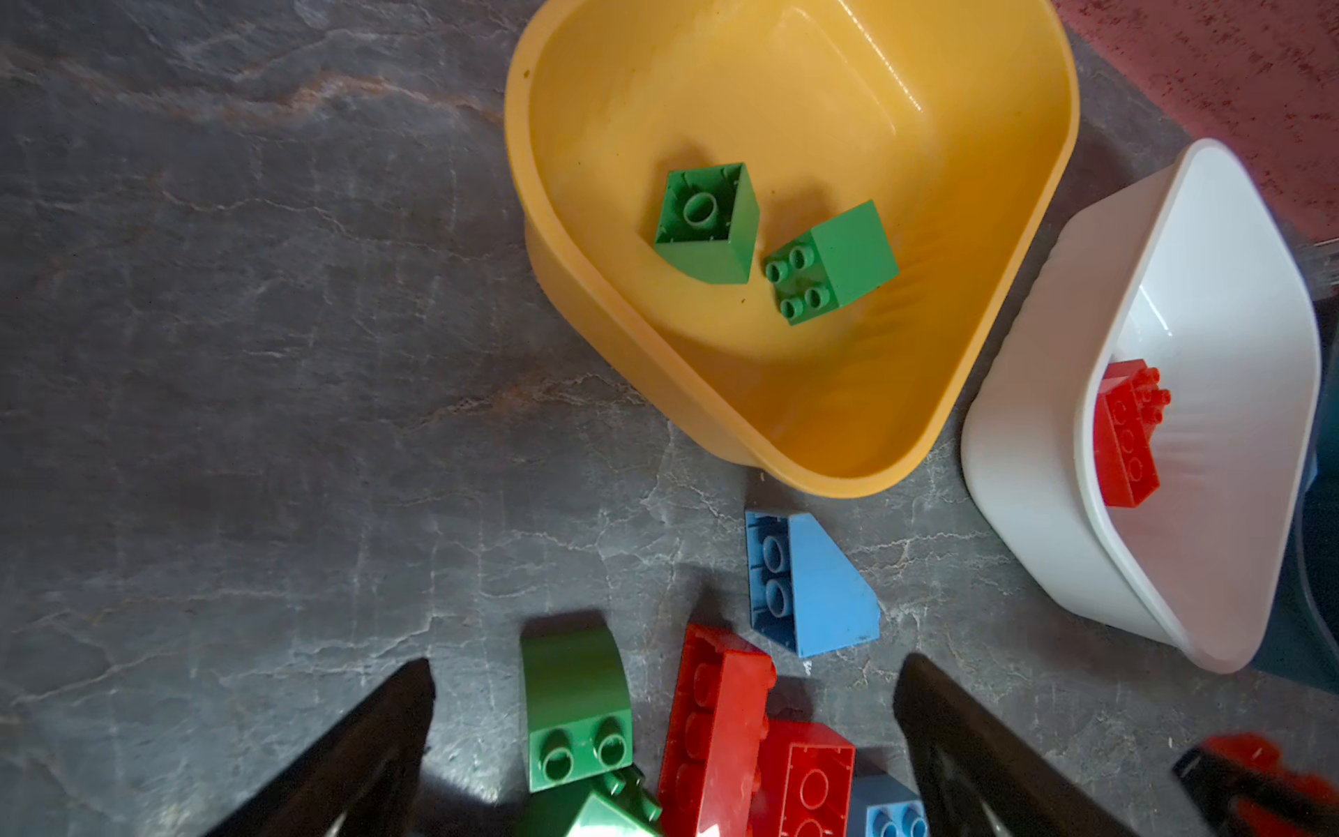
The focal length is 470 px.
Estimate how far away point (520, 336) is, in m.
0.174
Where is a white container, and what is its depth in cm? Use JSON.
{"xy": [1169, 280], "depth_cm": 31.2}
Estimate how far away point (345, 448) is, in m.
0.151
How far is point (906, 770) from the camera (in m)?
0.222
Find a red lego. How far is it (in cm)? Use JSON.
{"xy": [727, 672], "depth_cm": 15.9}
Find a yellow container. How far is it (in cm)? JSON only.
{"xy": [913, 106], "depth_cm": 25.3}
